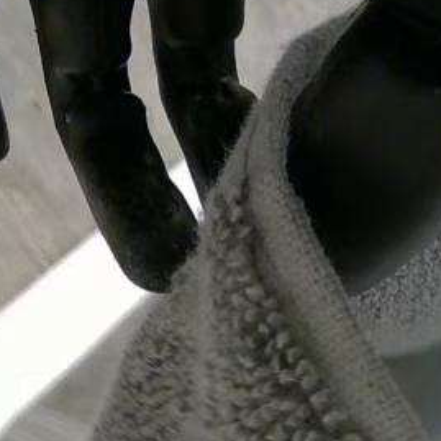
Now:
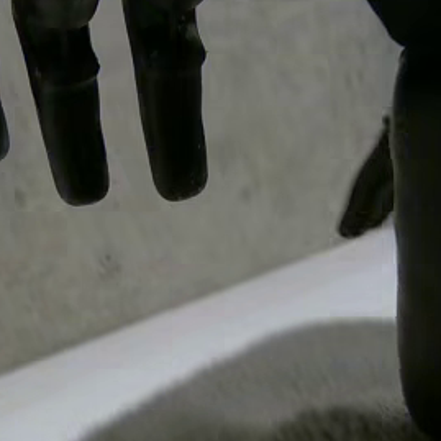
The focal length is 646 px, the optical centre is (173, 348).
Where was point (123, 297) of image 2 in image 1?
[161, 143]
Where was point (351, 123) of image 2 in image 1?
out of view
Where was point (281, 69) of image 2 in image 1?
out of view
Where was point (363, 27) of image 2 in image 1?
out of view
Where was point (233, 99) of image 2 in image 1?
out of view
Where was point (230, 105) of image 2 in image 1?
out of view
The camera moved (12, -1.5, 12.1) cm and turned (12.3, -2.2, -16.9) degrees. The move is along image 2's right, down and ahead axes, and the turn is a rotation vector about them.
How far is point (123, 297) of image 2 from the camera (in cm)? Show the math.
In image 1: (161, 143)
Lens distortion: small
With the camera's turn undone = (161, 143) rotated by (-12.3, 2.2, 16.9) degrees = (223, 295)
Parallax in x = 223 - 123 = 100 px
Pixels from centre = 223 - 173 = 50 px
Depth = (focal length · move right - pixels from centre · move ahead) / parallax = (646 · 12 - 50 · 12.1) / 100 = (7752 - 605) / 100 = 7147 / 100 = 71.5 cm
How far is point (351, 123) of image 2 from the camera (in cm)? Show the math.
In image 1: out of view, so can't triangulate
Depth ≈ 86.6 cm
